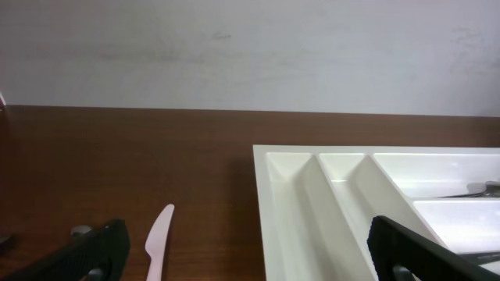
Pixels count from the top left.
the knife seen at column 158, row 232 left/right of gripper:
left
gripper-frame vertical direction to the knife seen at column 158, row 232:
down
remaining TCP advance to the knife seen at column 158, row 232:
0.143 metres
